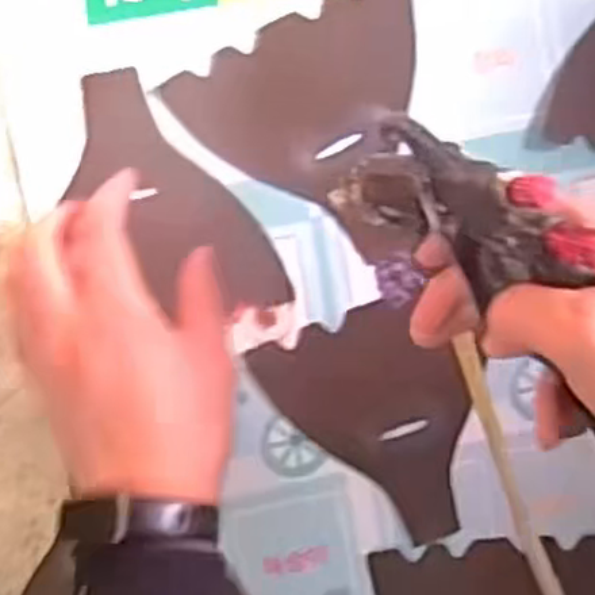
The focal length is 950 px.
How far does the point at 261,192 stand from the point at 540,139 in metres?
0.159

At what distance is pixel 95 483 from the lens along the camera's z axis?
401mm

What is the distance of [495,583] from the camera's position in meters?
0.578

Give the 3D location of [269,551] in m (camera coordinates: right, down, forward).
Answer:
(-0.016, 0.139, 0.550)

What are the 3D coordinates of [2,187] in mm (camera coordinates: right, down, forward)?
(-153, -57, 484)

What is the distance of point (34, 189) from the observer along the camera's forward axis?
0.486m

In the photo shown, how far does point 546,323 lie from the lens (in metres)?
0.338

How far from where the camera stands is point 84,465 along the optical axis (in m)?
0.402

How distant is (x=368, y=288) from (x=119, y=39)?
0.623ft

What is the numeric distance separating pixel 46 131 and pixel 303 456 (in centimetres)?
22.5

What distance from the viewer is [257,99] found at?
496 mm

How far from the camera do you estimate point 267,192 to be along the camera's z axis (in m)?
0.505

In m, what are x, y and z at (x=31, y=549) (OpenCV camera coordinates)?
(-0.145, 0.135, 0.531)

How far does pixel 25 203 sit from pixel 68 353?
12.2 cm

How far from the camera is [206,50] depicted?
0.484 meters

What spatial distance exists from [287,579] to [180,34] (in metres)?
0.305

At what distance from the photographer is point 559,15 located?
0.522m
